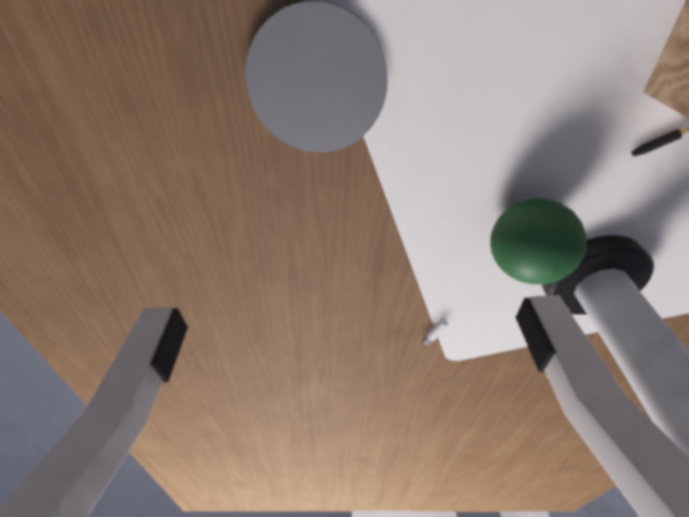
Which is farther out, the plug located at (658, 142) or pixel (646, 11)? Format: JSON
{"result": "plug located at (658, 142)"}

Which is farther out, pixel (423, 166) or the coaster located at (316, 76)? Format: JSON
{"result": "pixel (423, 166)"}

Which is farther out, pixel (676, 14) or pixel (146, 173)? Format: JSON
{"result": "pixel (146, 173)"}

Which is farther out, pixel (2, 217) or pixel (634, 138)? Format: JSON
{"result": "pixel (2, 217)"}

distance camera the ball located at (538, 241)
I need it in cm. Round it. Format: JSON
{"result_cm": 26}

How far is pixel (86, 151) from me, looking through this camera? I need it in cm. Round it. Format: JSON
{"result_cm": 27}

